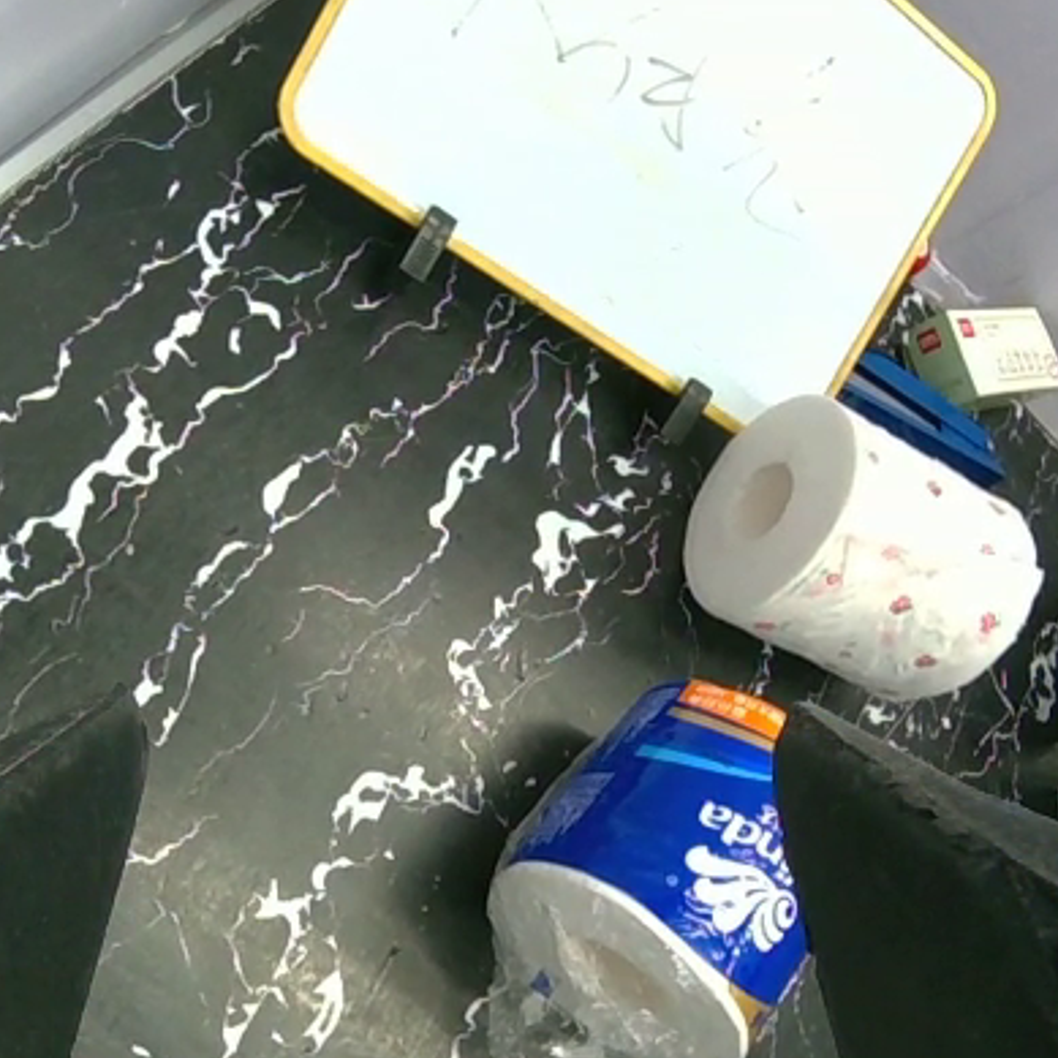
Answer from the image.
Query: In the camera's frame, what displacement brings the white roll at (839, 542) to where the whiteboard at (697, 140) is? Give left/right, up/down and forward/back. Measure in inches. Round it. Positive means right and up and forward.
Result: [-2, +7, +2]
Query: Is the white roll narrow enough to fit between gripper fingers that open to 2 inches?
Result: No
